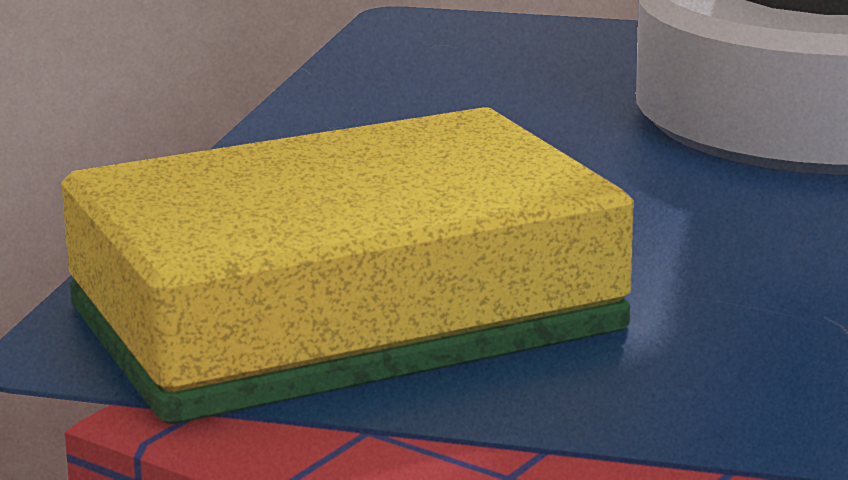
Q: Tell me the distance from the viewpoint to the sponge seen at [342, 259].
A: around 36.2 cm
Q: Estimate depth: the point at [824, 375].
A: around 37.6 cm
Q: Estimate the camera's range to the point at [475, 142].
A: around 41.4 cm
